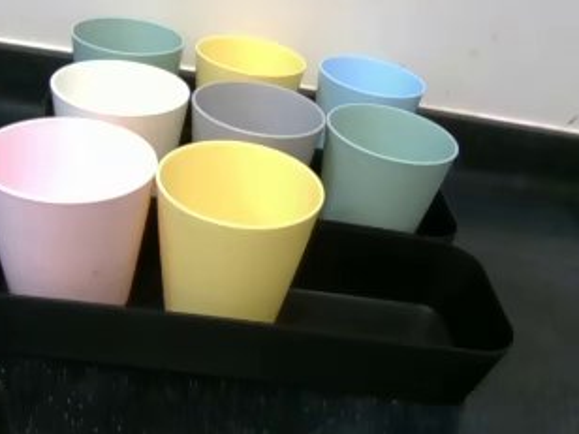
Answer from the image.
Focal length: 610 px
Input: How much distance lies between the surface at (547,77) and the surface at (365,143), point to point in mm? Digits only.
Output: 213
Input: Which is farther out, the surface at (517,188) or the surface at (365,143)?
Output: surface at (517,188)
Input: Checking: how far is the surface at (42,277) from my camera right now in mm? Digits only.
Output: 258
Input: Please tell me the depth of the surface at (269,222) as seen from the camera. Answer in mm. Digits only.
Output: 305
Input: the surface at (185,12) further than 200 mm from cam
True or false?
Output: True
